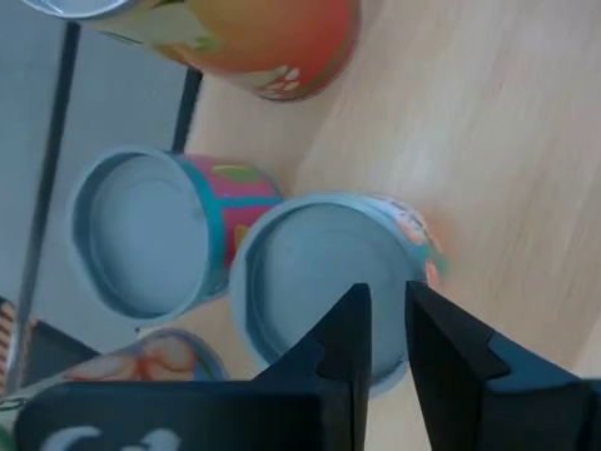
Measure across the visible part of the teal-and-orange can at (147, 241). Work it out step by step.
Actual size ≈ 6.7 cm
Edges: (108, 306), (201, 155)
Size in pixels = √((201 - 108)² + (306 - 155)²) = 177 px
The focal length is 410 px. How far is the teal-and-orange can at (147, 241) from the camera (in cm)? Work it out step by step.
Depth = focal length · actual size / size in pixels = 410 · 6.7 / 177 = 15.5 cm
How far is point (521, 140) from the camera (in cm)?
15.5
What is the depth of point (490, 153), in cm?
15.9
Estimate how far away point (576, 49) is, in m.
0.15
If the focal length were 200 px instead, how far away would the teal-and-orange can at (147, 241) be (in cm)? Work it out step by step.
Depth = focal length · actual size / size in pixels = 200 · 6.7 / 177 = 7.6 cm
